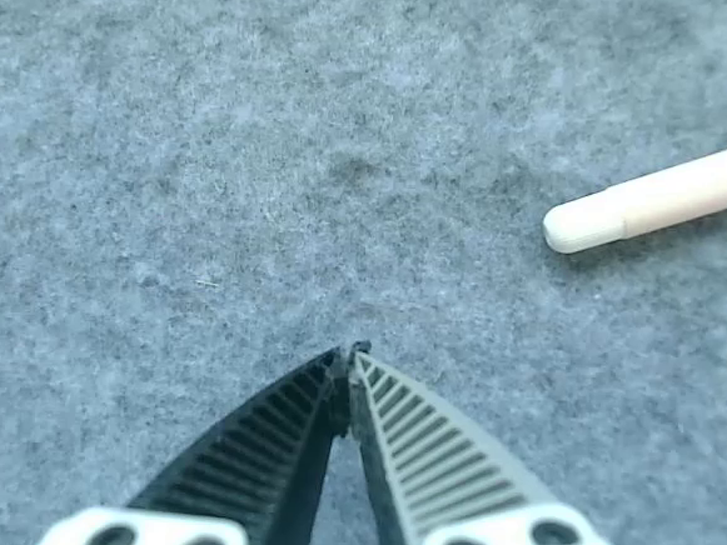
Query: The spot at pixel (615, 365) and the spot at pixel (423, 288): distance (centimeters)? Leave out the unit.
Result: 4.5
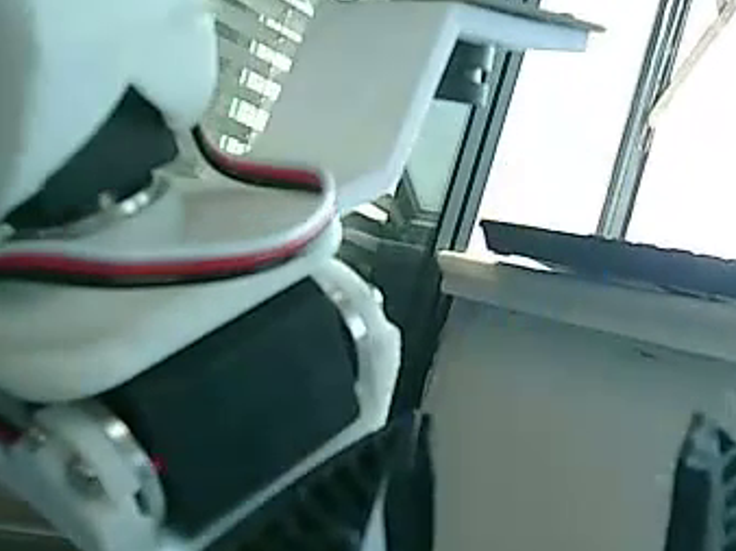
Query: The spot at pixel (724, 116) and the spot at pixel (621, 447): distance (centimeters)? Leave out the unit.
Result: 46.2
